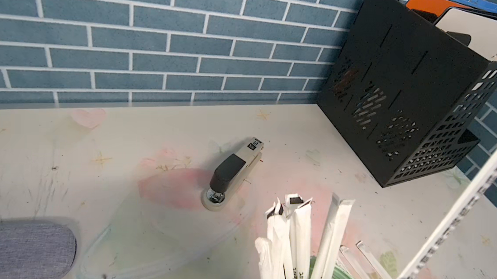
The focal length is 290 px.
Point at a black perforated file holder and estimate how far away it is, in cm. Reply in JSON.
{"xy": [408, 87], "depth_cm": 50.4}
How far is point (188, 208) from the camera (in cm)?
43.2
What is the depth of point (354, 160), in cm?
62.8
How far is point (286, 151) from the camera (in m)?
0.58
